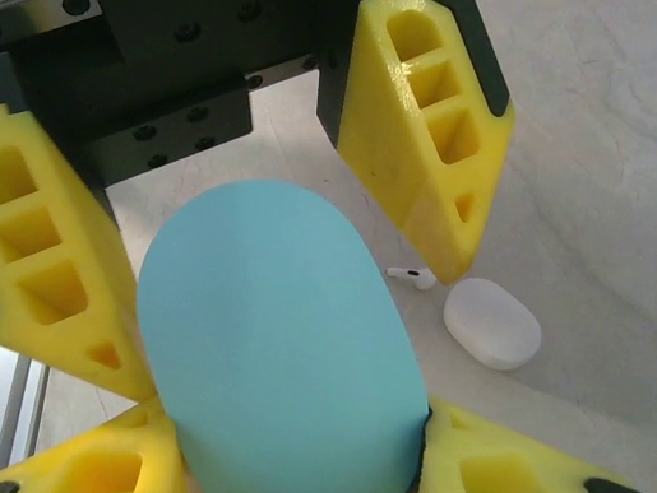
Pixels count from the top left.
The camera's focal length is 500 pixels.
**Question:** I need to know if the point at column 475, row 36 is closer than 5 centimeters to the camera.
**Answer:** no

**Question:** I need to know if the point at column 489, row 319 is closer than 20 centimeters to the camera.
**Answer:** no

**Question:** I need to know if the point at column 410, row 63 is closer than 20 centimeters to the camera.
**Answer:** yes

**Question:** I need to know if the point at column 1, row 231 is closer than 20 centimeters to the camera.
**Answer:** yes

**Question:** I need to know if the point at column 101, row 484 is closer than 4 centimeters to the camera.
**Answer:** no

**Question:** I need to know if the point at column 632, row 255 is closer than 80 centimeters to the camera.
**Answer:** yes

